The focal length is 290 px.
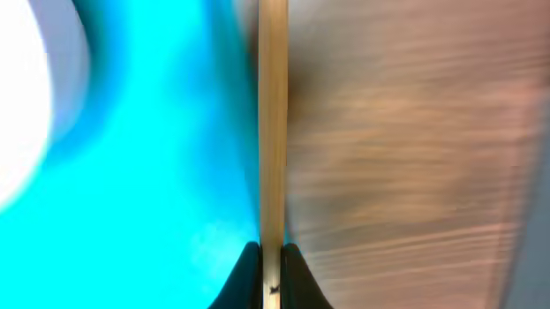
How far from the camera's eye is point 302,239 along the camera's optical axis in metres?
0.160

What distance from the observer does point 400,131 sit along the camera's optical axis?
0.143m

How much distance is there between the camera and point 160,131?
0.136 meters

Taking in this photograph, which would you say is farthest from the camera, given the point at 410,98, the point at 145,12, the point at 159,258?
the point at 159,258

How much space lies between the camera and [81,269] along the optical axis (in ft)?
0.521

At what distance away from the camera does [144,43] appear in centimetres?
12.3

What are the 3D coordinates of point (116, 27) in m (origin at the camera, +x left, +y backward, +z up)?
(0.068, -0.120, 0.054)

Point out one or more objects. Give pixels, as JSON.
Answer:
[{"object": "chopsticks", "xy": [273, 129]}]

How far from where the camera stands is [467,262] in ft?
0.555

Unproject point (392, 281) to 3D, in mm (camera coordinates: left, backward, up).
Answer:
(-70, -172, -76)

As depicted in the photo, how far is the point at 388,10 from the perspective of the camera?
4.97 inches

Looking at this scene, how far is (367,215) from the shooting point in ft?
0.514

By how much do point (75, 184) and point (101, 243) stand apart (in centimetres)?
3.5

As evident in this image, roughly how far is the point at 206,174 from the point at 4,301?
145 millimetres

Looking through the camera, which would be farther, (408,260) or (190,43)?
(408,260)

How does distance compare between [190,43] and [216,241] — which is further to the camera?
[216,241]

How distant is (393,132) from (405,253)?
0.073 meters

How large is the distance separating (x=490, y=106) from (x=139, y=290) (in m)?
0.215
